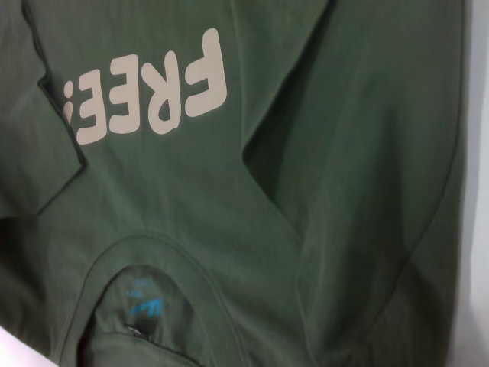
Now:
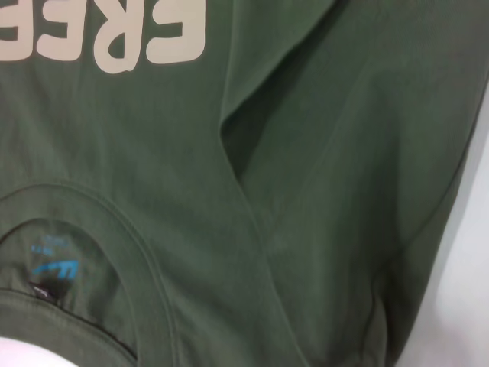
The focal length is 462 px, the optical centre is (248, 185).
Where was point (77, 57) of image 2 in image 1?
[138, 127]
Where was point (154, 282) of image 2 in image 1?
[219, 306]
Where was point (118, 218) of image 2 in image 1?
[184, 253]
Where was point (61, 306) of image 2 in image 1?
[152, 341]
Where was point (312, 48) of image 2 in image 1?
[307, 70]
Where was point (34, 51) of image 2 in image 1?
[108, 130]
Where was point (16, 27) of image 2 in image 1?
[94, 115]
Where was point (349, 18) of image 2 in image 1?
[333, 36]
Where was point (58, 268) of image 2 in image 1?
[147, 307]
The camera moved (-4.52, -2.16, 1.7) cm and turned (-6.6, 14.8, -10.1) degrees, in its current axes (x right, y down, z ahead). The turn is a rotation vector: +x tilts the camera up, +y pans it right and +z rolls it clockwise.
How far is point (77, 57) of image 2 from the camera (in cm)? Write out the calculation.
In image 1: (138, 127)
Lens distortion: small
Corrected for the turn = (138, 127) rotated by (6.6, -14.8, 10.1) degrees = (15, 31)
Disparity in x = 15 - 77 = -62 px
Pixels from centre = 15 - 248 = -233 px
Depth = (focal length * move right - pixels from centre * move ahead) / disparity = (462 * (-4.52) - (-233) * 1.7) / (-62) = (-2088.24 - (-396.1)) / (-62) = -1692.14 / (-62) = 27.3 cm
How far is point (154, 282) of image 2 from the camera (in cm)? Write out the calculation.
In image 1: (219, 306)
Lens distortion: small
Corrected for the turn = (219, 306) rotated by (6.6, -14.8, 10.1) degrees = (80, 238)
Disparity in x = 80 - 154 = -74 px
Pixels from centre = 80 - 248 = -168 px
Depth = (focal length * move right - pixels from centre * move ahead) / disparity = (462 * (-4.52) - (-168) * 1.7) / (-74) = (-2088.24 - (-285.6)) / (-74) = -1802.64 / (-74) = 24.4 cm
